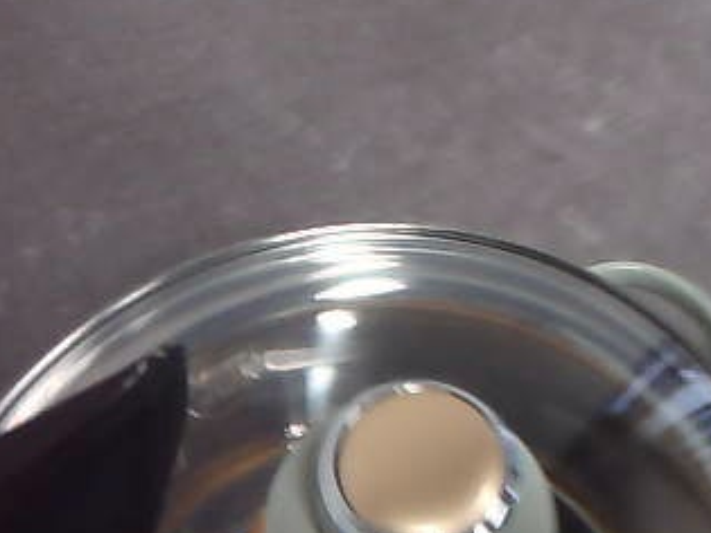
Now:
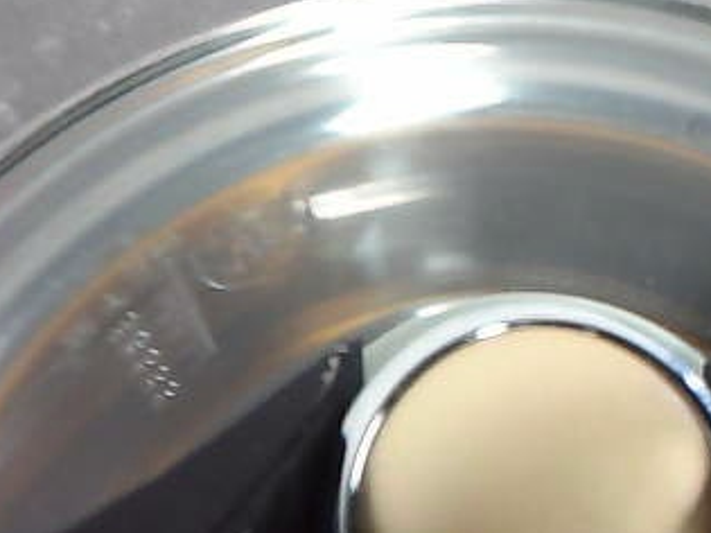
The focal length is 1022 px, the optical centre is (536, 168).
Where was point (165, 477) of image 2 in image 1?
on the gripper
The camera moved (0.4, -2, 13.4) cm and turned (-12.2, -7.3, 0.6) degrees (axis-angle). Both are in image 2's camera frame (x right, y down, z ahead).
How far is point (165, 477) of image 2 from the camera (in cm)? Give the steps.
Same point in image 1: it moves with the camera, so can't triangulate
Estimated depth ~ 9.4 cm
